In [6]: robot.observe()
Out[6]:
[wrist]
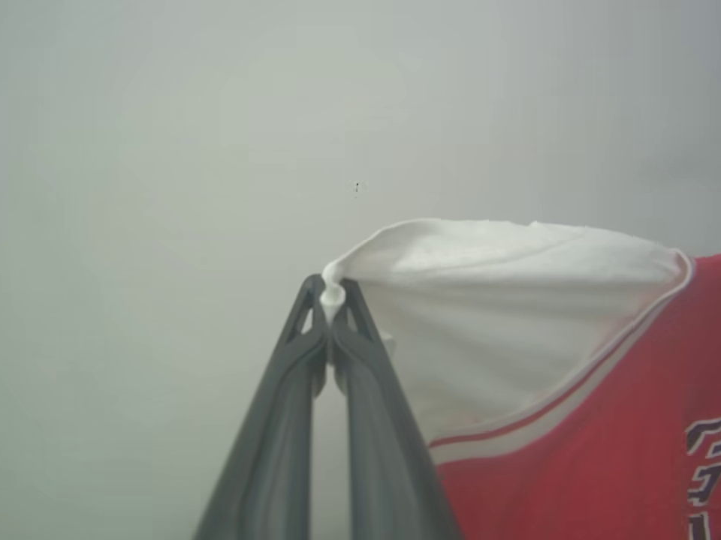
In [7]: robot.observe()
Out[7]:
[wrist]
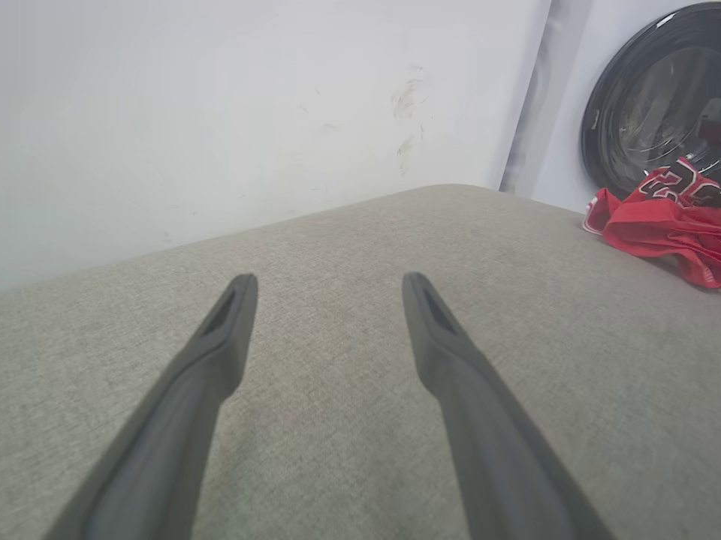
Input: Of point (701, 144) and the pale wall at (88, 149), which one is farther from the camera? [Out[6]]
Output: point (701, 144)
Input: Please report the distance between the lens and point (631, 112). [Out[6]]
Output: 70 cm
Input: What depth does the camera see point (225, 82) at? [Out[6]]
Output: 61 cm
